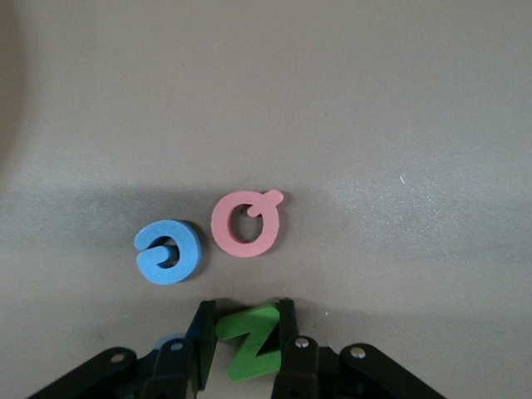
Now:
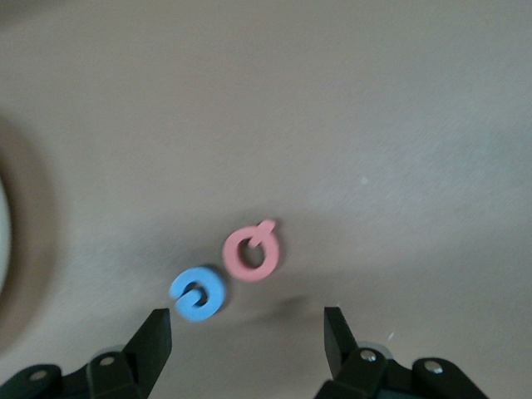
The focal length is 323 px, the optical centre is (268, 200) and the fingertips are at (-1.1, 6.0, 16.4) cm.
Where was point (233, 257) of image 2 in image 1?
[222, 222]
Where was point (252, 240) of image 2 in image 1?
[251, 209]
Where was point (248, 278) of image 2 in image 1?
[233, 252]
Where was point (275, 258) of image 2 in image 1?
[272, 238]
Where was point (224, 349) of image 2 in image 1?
[180, 325]
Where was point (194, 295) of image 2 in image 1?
[163, 252]
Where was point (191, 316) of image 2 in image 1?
[153, 276]
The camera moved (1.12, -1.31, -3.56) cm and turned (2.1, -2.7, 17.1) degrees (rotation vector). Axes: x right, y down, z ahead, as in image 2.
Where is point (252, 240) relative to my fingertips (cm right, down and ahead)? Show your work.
In image 1: (251, 209)
Lens distortion: small
Corrected for the turn = (251, 209) rotated by (-2.1, 2.7, -17.1) degrees = (271, 223)
Shift in x = 271 - 252 = 19 px
Pixels from centre = 271 - 268 = 3 px
Depth = (focal length * move right - pixels from centre * move ahead) / shift = (323 * 1.12 - 3 * (-3.56)) / 19 = (361.76 - (-10.68)) / 19 = 372.44 / 19 = 19.6 cm
Right of the camera = (x - centre x) * depth / focal length = (252 - 268) * 19.6 / 323 = -1.0 cm
Down from the camera = (y - centre y) * depth / focal length = (240 - 200) * 19.6 / 323 = 2.4 cm
From the fingertips = (right, down, depth) - fingertips = (-1.0, 2.4, 19.6) - (-1.1, 6.0, 16.4) = (0.1, -3.6, 3.2) cm
Would the fingertips close on that exact spot? no
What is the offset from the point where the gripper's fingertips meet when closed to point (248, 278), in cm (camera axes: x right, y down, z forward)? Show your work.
In image 1: (233, 252)
Lens distortion: small
Corrected for the turn = (233, 252) rotated by (-2.1, 2.7, -17.1) degrees = (267, 270)
Shift in x = 267 - 248 = 19 px
Pixels from centre = 267 - 268 = -1 px
Depth = (focal length * move right - pixels from centre * move ahead) / shift = (323 * 1.12 - (-1) * (-3.56)) / 19 = (361.76 - 3.56) / 19 = 358.2 / 19 = 18.9 cm
Right of the camera = (x - centre x) * depth / focal length = (248 - 268) * 18.9 / 323 = -1.2 cm
Down from the camera = (y - centre y) * depth / focal length = (278 - 200) * 18.9 / 323 = 4.6 cm
From the fingertips = (right, down, depth) - fingertips = (-1.2, 4.6, 18.9) - (-1.1, 6.0, 16.4) = (-0.1, -1.4, 2.5) cm
Would the fingertips close on that exact spot? no
